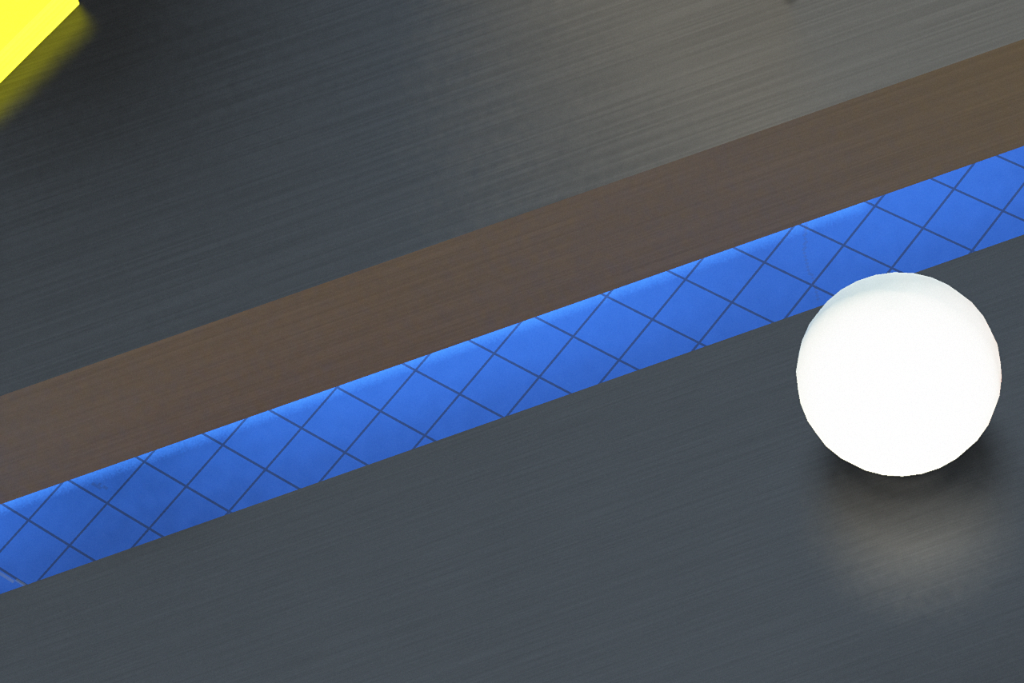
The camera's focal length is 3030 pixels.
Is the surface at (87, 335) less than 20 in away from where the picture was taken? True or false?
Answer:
True.
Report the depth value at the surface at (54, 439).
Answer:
12.3 in.
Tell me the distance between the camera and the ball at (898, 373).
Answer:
24.3 in.
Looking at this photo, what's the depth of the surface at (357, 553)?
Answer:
26.0 in.
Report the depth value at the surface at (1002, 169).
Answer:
28.1 in.
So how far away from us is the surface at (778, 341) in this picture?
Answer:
26.5 in.
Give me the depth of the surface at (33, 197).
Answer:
12.6 in.
